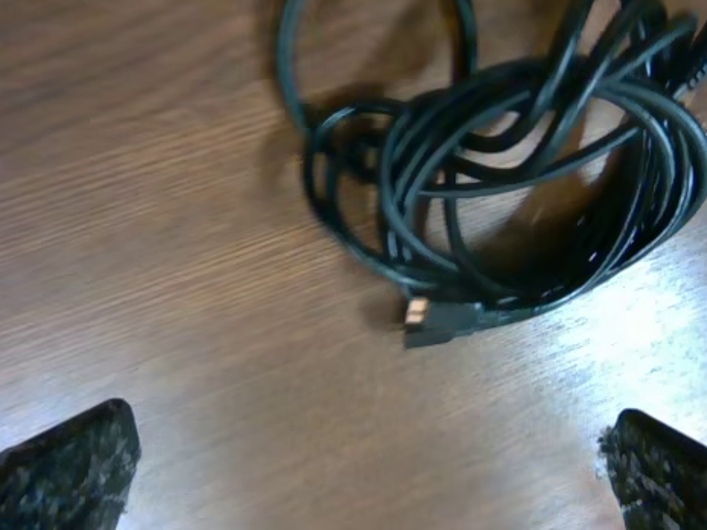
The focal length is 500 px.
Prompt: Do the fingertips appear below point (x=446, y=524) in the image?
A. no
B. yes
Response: A.

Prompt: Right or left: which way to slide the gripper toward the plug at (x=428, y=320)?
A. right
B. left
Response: A.

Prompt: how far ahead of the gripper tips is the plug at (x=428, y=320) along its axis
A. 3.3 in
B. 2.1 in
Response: A.

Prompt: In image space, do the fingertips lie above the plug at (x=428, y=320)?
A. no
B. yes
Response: A.

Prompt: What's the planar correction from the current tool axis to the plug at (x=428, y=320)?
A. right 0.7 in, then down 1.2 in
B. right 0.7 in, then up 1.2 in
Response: A.

